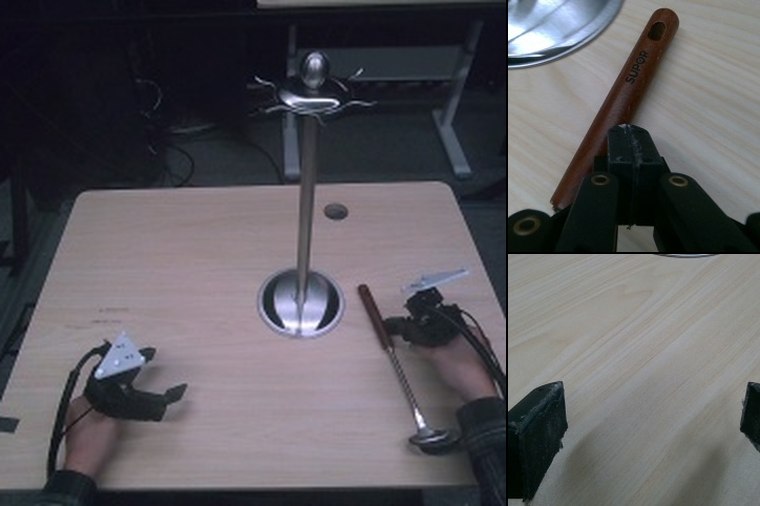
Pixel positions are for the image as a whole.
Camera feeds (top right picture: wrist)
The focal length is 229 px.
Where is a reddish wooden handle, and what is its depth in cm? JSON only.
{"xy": [638, 79], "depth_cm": 11.8}
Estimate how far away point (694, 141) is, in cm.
11.8
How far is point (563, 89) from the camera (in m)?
0.137
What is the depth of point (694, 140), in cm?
11.9
